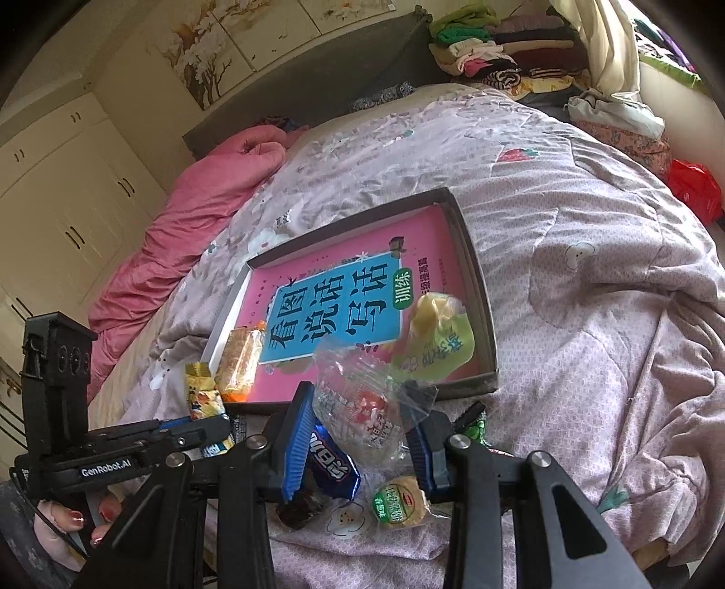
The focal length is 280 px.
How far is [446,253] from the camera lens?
24.8cm

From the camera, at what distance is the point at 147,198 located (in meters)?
2.033

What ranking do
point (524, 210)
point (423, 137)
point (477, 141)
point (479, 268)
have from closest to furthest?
1. point (479, 268)
2. point (524, 210)
3. point (477, 141)
4. point (423, 137)

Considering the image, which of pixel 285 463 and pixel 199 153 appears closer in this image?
pixel 285 463

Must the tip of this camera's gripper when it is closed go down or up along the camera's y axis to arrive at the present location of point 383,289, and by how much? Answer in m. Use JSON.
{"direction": "up", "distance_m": 0.063}

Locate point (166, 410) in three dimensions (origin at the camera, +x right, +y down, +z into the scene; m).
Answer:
(-0.259, 0.126, 0.291)

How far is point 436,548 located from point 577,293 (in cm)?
21.5

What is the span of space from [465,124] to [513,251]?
51.9 centimetres

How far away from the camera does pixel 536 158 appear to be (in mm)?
290

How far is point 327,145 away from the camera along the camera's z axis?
80.4 cm

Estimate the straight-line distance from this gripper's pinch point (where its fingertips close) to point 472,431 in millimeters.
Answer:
70

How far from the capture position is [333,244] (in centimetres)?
35.2

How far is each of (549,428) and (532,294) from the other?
0.349ft

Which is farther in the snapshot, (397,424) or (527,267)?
(527,267)

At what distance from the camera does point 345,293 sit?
282mm

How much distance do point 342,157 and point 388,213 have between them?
1.483 feet

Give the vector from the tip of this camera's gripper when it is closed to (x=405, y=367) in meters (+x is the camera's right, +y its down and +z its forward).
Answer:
(0.032, -0.001, 0.066)

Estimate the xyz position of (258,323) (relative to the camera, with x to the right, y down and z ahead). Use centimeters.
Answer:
(-12.5, 0.8, 32.8)

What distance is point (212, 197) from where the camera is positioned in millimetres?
697

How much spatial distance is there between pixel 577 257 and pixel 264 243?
46.7 centimetres

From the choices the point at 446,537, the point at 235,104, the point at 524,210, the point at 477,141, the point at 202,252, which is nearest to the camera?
the point at 446,537

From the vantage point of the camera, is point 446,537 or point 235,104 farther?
point 235,104

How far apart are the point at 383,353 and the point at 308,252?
208 mm

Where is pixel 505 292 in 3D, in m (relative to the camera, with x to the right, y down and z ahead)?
(0.115, -0.020, 0.197)

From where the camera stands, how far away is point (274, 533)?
158 mm

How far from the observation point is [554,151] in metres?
0.291

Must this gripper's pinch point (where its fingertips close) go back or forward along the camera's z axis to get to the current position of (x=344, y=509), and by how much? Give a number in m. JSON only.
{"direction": "forward", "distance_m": 0.032}
